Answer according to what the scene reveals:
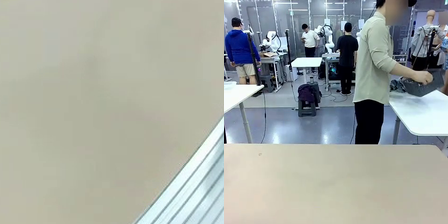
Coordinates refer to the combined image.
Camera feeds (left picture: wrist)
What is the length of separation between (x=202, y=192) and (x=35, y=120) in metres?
0.463

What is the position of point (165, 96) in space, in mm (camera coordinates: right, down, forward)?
(121, -36, 855)

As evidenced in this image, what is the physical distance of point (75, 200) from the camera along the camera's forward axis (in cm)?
71.1

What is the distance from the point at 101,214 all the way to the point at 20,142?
0.693 feet

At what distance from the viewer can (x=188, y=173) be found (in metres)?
0.948

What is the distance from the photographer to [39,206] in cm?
69.0

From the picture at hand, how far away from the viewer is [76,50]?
849 mm

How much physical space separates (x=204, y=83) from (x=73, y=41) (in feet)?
1.050

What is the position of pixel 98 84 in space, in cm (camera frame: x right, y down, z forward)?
(-2.8, -5.9, 82.7)

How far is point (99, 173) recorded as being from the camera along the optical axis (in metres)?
0.744

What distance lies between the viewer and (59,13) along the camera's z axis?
885mm

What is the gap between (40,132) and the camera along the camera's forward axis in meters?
0.751

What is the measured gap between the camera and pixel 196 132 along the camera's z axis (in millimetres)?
836

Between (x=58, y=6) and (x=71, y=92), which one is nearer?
(x=71, y=92)

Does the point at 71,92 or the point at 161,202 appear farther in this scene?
the point at 161,202

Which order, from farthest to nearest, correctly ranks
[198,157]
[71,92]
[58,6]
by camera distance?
[198,157], [58,6], [71,92]

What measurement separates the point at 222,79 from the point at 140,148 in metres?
0.295
